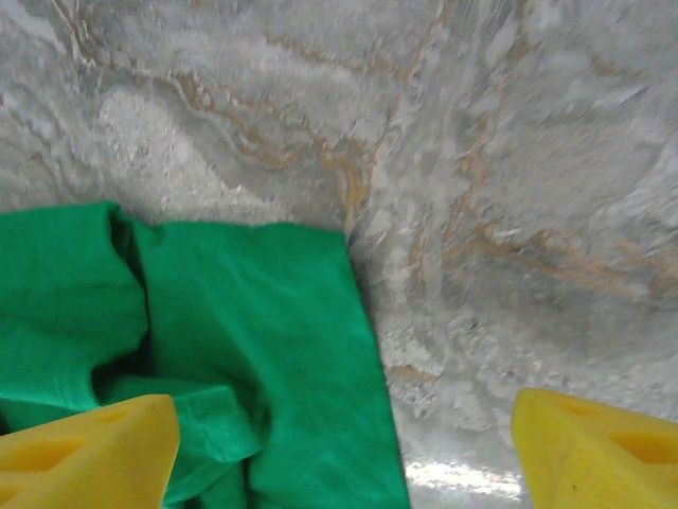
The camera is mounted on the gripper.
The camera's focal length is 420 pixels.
In this picture, how far from the camera is point (x=630, y=71)? Use a full sentence. Answer: Seen from the camera, point (x=630, y=71) lies at a depth of 13.9cm.
Depth estimate for point (x=652, y=319), please. Use a full sentence. Answer: The camera is separated from point (x=652, y=319) by 13.9cm.
What depth does the camera see point (x=626, y=83) at? Use a full sentence. Answer: Point (x=626, y=83) has a depth from the camera of 14.0cm.
what is distance between point (x=630, y=71) and point (x=218, y=410)
Use a full sentence. Answer: A straight line from point (x=630, y=71) to point (x=218, y=410) would be 20.1cm long.
Distance of point (x=652, y=319) relative to point (x=468, y=84)? Use a full sentence. Answer: A straight line from point (x=468, y=84) to point (x=652, y=319) would be 10.6cm long.
Work out how far point (x=489, y=86) is from the camera's viewpoint. Use a full sentence. Answer: Point (x=489, y=86) is at a depth of 15.6cm.
